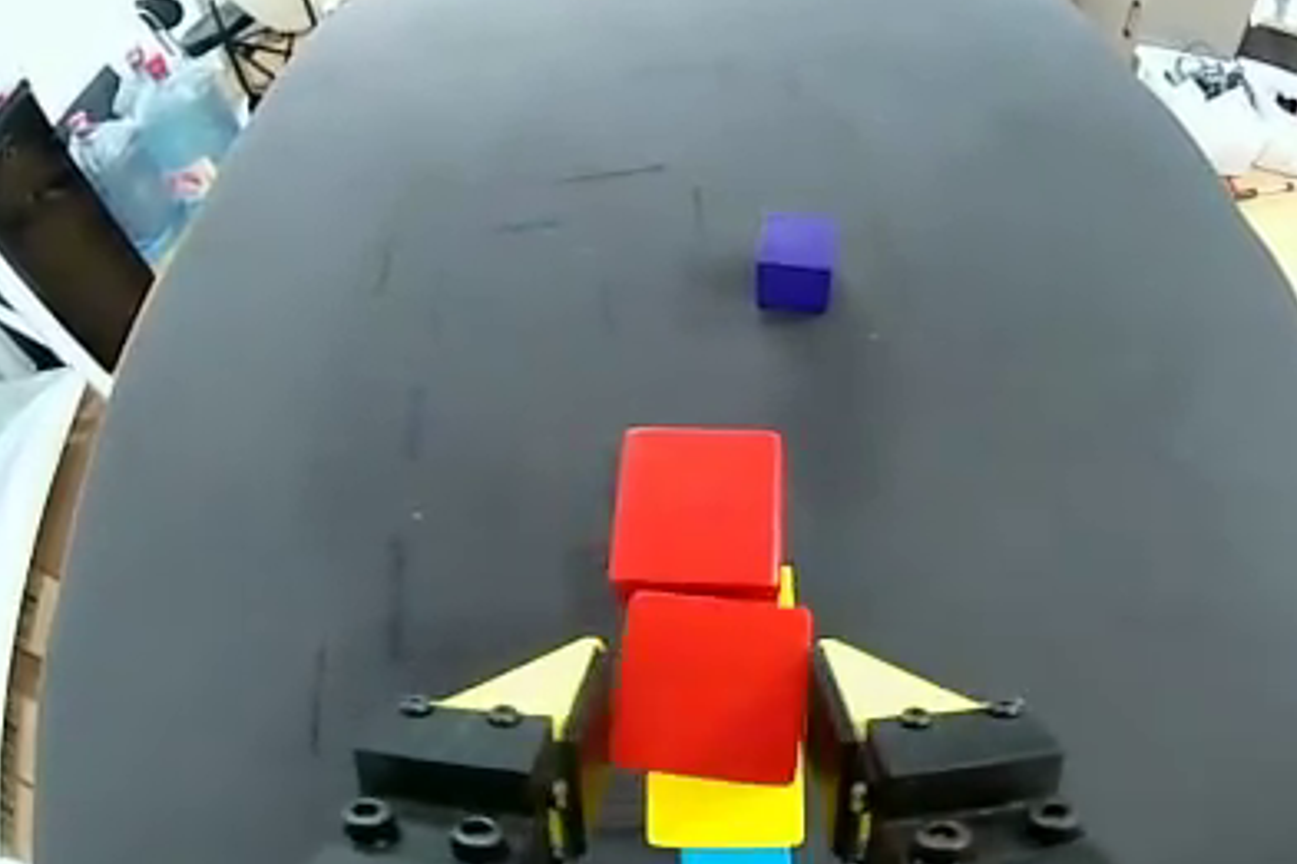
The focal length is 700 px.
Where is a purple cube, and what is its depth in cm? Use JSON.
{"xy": [795, 256], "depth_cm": 27.9}
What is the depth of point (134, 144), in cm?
129.0
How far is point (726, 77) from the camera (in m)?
0.407
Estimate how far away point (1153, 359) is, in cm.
28.0
